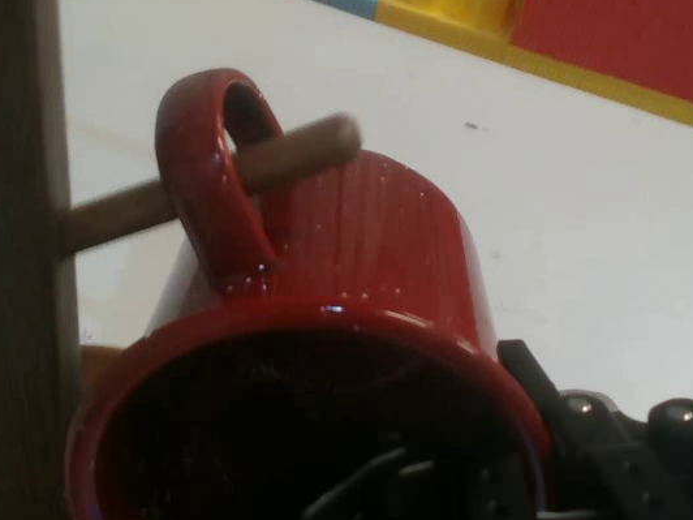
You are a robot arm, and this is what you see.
### Pixel column 681, row 304: more than 0.72 meters from the lens or not? (yes/no)
No.

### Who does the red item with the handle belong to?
I can't tell from the photo who owns it.

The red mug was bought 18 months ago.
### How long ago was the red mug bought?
18 months ago

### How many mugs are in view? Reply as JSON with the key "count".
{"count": 1}

### Need depth of the wooden peg at column 254, row 170 from the camera. Round it. Use a full sentence.
In this image, the depth of the wooden peg at column 254, row 170 is roughly 0.15 meters.

### From where the camera stands, is pixel column 623, row 254 or pixel column 323, row 80 closer? Use a full sentence.
Comparing how far pixel column 623, row 254 and pixel column 323, row 80 are from the camera, the nearer is pixel column 623, row 254.

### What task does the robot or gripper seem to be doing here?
Hanging a mug on a rack, or removing it

